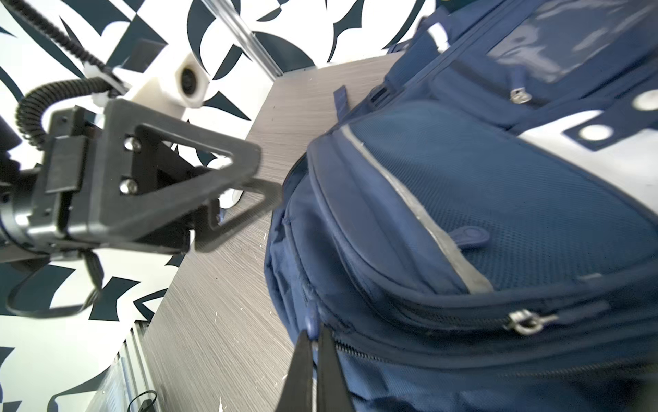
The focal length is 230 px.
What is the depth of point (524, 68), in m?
0.226
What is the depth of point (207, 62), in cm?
57.1
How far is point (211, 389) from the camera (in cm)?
36.0
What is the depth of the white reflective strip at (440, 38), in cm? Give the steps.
Actual size ~ 3.6 cm
Opposite edges: (432, 24), (446, 49)
Size in the image = sqrt((446 - 432)**2 + (49 - 24)**2) = 29 px
Depth = focal length * actual size / size in the image = 230 * 3.6 / 29 = 28.6 cm
